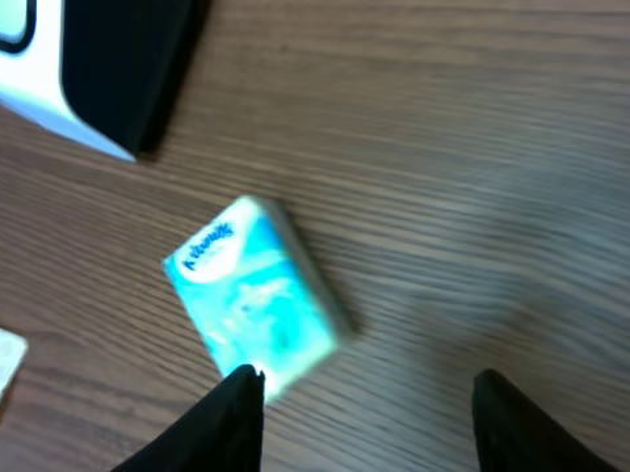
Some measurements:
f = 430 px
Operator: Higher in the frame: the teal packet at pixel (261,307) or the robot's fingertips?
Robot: The teal packet at pixel (261,307)
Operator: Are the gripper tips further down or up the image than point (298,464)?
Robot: Up
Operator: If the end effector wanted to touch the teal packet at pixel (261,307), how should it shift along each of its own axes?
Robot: Left by 0.046 metres, down by 0.024 metres, forward by 0.067 metres
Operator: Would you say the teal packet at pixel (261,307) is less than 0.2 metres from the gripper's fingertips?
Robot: Yes
